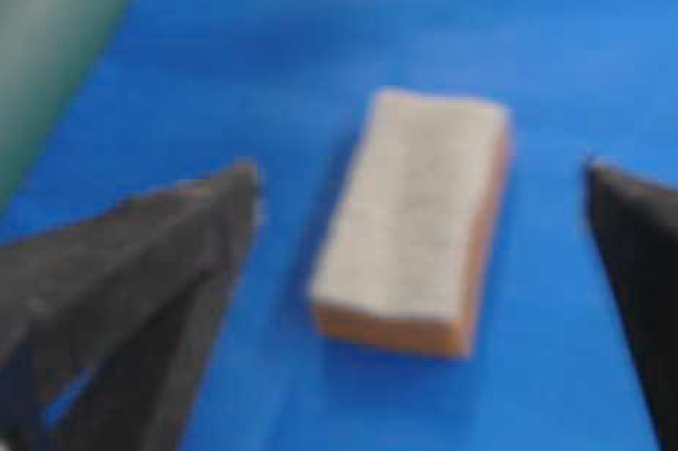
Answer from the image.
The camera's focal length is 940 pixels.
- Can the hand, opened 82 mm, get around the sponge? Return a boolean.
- true
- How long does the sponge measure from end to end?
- 101 mm
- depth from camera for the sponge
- 335 mm
